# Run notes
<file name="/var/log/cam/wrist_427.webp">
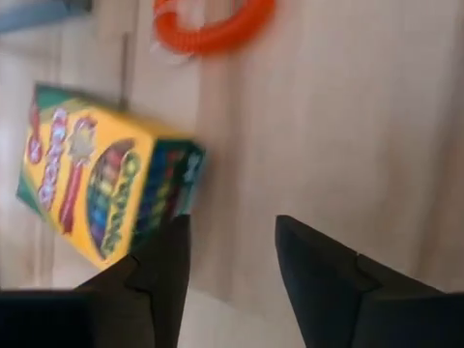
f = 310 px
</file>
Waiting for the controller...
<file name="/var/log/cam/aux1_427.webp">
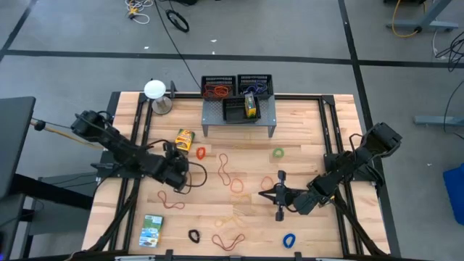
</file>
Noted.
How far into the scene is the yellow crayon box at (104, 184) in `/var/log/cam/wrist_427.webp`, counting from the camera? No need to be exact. Looks like 14 cm.
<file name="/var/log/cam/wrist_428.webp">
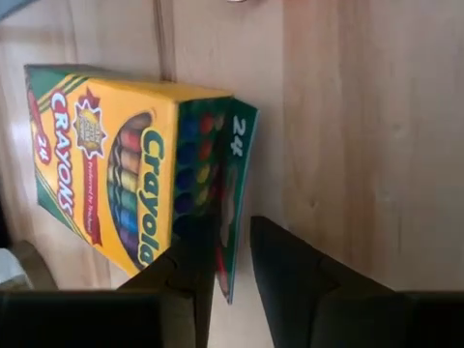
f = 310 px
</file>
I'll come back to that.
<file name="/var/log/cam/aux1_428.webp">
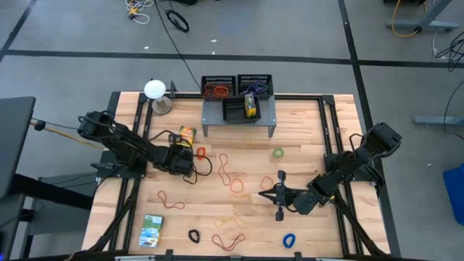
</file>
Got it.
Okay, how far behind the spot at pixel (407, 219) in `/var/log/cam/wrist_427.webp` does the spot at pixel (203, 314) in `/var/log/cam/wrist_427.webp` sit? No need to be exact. It's 4 cm deeper.
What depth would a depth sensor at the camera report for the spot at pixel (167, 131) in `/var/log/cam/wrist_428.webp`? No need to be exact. I'd estimate 8 cm.
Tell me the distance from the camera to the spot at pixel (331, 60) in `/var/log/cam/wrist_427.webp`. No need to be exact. The camera is 12 cm from the spot at pixel (331, 60) in `/var/log/cam/wrist_427.webp`.
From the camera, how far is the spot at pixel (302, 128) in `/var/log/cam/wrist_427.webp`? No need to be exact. It's roughly 12 cm from the lens.
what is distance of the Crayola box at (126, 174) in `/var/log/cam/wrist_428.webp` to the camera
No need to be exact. 9 cm or so.
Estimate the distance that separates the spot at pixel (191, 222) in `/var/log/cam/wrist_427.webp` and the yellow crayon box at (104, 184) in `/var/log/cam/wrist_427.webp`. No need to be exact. Roughly 4 cm.
